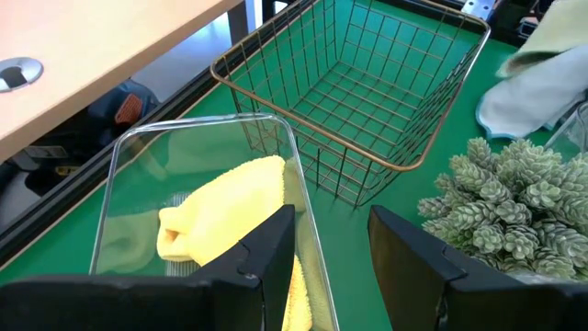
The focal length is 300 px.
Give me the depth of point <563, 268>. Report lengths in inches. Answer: 7.6 in
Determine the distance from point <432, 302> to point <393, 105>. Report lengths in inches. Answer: 17.3 in
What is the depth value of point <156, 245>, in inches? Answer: 11.8 in
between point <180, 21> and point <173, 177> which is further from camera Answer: point <180, 21>
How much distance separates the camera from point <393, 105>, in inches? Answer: 18.3 in
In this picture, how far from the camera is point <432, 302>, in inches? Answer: 2.5 in
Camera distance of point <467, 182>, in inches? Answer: 9.8 in
